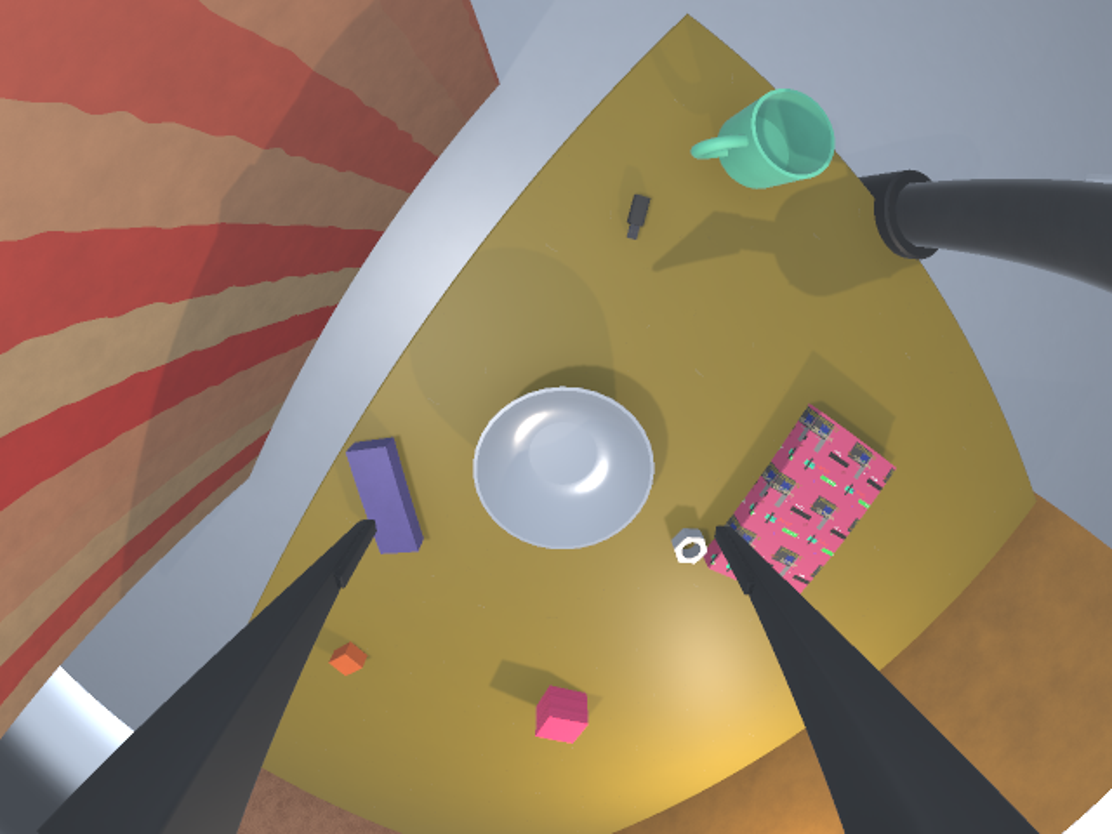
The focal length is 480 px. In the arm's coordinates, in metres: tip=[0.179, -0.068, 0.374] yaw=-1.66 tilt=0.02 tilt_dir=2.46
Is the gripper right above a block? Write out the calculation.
Block: at (384, 494)
Going straight down, the gripper lands at: (552, 337)
Error right in the image ≈ -0.158 m
Error up in the image ≈ -0.146 m
Image right, in the arm's axes = (cos(yaw), sin(yaw)) = (cos(-1.66), sin(-1.66)) = (-0.089, -0.996)
Image up, in the arm's axes = (-sin(yaw), cos(yaw)) = (0.996, -0.089)
Move = error right × image right + error up × image up = -0.158 × (-0.089, -0.996) + (-0.146) × (0.996, -0.089) = (-0.131, 0.170) m
New position = tip + move = (0.179, -0.068) + (-0.131, 0.170) = (0.048, 0.102) m
Length of the move = √((-0.131)² + 0.170²) = 0.215 m
Lined up (within 0.02 m)? 0.215 ≥ 0.02, so no
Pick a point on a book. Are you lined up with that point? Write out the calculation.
Book: at (807, 499)
Going straight down, the gripper lands at: (552, 337)
Error right in the image ≈ 0.261 m
Error up in the image ≈ -0.146 m
Image right, in the arm's axes = (cos(yaw), sin(yaw)) = (cos(-1.66), sin(-1.66)) = (-0.089, -0.996)
Image up, in the arm's axes = (-sin(yaw), cos(yaw)) = (0.996, -0.089)
Move = error right × image right + error up × image up = 0.261 × (-0.089, -0.996) + (-0.146) × (0.996, -0.089) = (-0.169, -0.247) m
New position = tip + move = (0.179, -0.068) + (-0.169, -0.247) = (0.010, -0.315) m
Length of the move = √((-0.169)² + (-0.247)²) = 0.299 m
Lined up (within 0.02 m)? 0.299 ≥ 0.02, so no
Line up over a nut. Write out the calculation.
Nut: at (690, 551)
Going straight down, the gripper lands at: (552, 337)
Error right in the image ≈ 0.149 m
Error up in the image ≈ -0.218 m
Image right, in the arm's axes = (cos(yaw), sin(yaw)) = (cos(-1.66), sin(-1.66)) = (-0.089, -0.996)
Image up, in the arm's axes = (-sin(yaw), cos(yaw)) = (0.996, -0.089)
Move = error right × image right + error up × image up = 0.149 × (-0.089, -0.996) + (-0.218) × (0.996, -0.089) = (-0.230, -0.129) m
New position = tip + move = (0.179, -0.068) + (-0.230, -0.129) = (-0.051, -0.197) m
Length of the move = √((-0.230)² + (-0.129)²) = 0.264 m
Lined up before the move (within 0.02 m)? 0.264 ≥ 0.02, so no
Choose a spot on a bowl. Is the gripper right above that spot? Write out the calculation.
Bowl: at (563, 468)
Going straight down, the gripper lands at: (552, 337)
Error right in the image ≈ 0.013 m
Error up in the image ≈ -0.121 m
Image right, in the arm's axes = (cos(yaw), sin(yaw)) = (cos(-1.66), sin(-1.66)) = (-0.089, -0.996)
Image up, in the arm's axes = (-sin(yaw), cos(yaw)) = (0.996, -0.089)
Move = error right × image right + error up × image up = 0.013 × (-0.089, -0.996) + (-0.121) × (0.996, -0.089) = (-0.122, -0.002) m
New position = tip + move = (0.179, -0.068) + (-0.122, -0.002) = (0.057, -0.070) m
Length of the move = √((-0.122)² + (-0.002)²) = 0.122 m
Lined up (within 0.02 m)? 0.122 ≥ 0.02, so no
